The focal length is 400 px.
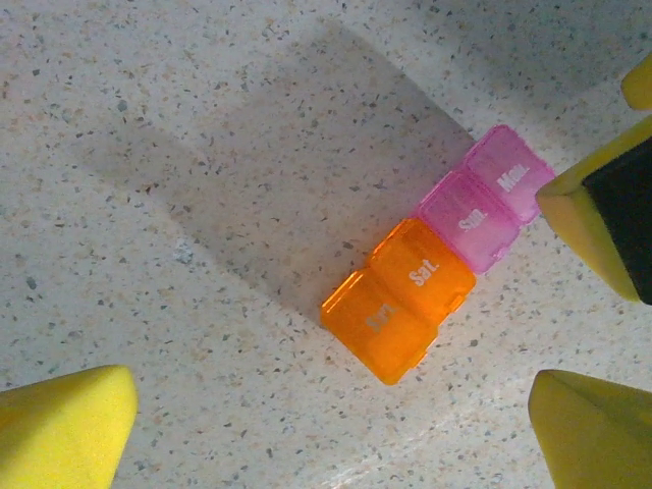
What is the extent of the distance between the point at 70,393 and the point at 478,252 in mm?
144

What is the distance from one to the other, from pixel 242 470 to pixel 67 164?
153 mm

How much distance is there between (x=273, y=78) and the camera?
0.183 metres

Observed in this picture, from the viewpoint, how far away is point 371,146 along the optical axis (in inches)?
7.29

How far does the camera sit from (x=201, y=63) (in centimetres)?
18.0

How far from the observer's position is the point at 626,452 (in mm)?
64

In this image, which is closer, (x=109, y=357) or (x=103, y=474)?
(x=103, y=474)

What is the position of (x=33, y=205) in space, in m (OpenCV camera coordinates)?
(-0.126, -0.017, 0.169)

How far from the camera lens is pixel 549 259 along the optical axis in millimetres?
190

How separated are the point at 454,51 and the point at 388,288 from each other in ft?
0.404

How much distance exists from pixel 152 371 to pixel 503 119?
20.0 cm

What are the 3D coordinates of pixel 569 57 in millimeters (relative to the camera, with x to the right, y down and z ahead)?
(123, -94, 198)

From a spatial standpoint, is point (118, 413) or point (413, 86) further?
point (413, 86)

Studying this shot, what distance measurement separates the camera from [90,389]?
0.078 m

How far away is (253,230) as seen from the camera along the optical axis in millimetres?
177

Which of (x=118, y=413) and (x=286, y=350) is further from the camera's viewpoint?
(x=286, y=350)

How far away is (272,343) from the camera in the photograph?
6.88 inches

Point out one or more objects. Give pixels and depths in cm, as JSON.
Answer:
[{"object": "containers", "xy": [438, 256], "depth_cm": 16.1}]
